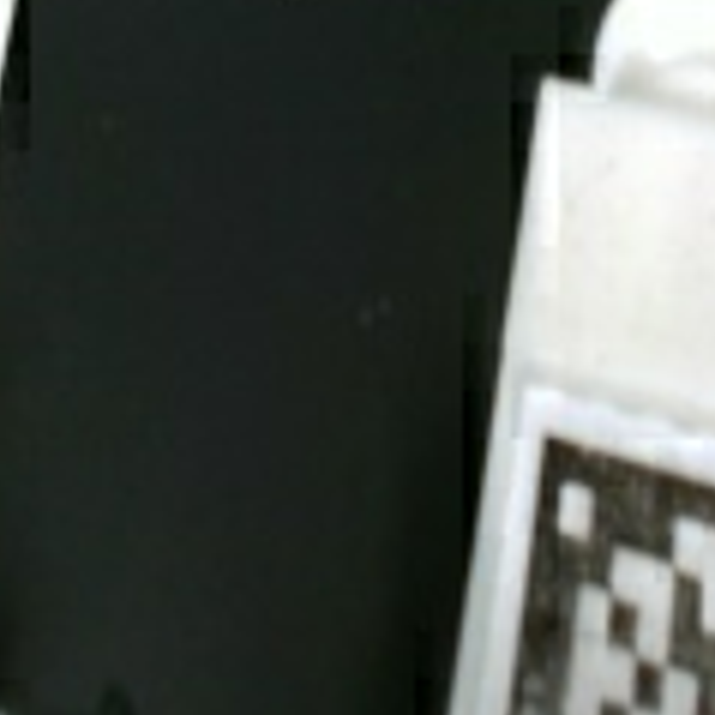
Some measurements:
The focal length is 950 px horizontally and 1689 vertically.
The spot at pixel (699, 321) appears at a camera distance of 8.5 cm.
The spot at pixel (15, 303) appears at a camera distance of 14.5 cm.
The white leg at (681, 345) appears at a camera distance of 8.5 cm.
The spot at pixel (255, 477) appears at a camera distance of 12.8 cm.
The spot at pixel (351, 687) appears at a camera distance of 11.7 cm.
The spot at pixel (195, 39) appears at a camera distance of 15.3 cm.
